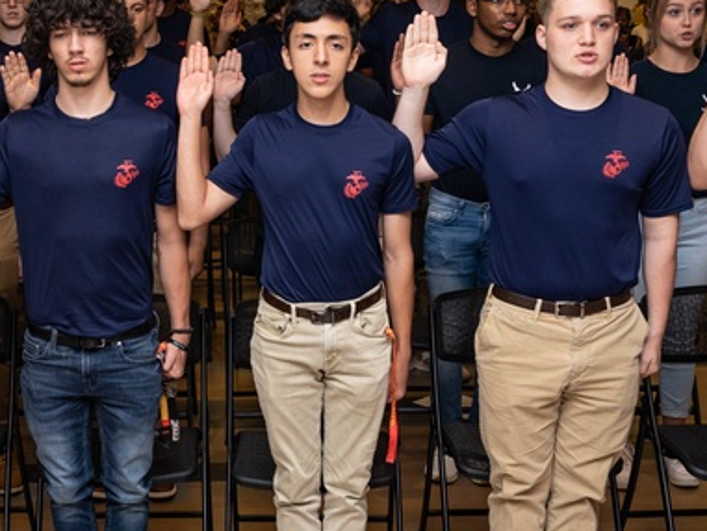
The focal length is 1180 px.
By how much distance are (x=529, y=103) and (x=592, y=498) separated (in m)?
1.07

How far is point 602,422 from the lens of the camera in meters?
3.20

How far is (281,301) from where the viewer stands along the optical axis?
3.08 m

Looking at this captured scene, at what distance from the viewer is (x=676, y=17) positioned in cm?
425

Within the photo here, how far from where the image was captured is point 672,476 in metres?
4.64

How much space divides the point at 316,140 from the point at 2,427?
1.40 m

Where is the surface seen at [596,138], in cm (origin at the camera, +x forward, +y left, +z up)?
(306, -60, 32)

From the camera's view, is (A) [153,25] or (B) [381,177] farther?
(A) [153,25]

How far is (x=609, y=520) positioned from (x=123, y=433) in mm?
1942

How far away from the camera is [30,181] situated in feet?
9.60

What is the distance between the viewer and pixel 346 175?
297cm

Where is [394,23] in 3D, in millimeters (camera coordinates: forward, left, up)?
(5496, -179, 1117)

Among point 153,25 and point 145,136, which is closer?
point 145,136

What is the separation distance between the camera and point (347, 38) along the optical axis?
9.72 feet

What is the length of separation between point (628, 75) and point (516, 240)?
3.52 feet

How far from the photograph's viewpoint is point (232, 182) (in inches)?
120

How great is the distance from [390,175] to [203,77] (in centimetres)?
55

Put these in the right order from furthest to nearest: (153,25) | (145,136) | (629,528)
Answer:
1. (153,25)
2. (629,528)
3. (145,136)

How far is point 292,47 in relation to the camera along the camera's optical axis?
2955mm

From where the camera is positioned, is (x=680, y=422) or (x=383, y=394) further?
(x=680, y=422)

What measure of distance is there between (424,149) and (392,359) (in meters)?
0.58

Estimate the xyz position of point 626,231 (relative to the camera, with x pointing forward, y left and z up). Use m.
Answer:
(3.12, -0.68, 0.09)

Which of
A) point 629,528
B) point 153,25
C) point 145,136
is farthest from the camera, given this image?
point 153,25
